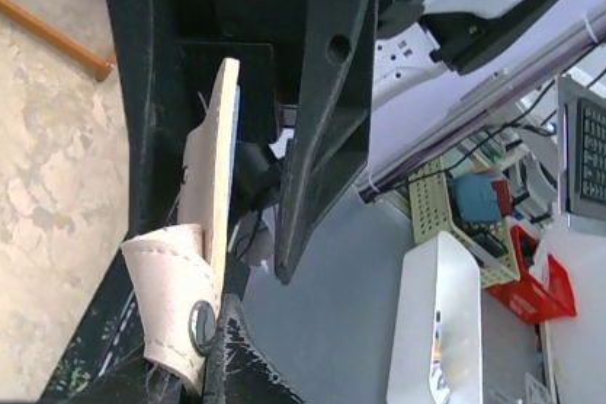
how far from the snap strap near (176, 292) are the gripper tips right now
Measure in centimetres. The gap is 3.9 centimetres.
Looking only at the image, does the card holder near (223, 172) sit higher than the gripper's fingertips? Yes.
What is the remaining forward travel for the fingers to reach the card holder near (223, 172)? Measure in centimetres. About 1.9 centimetres.
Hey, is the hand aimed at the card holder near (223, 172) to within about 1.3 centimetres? no
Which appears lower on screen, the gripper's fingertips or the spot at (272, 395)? The spot at (272, 395) is lower in the image.
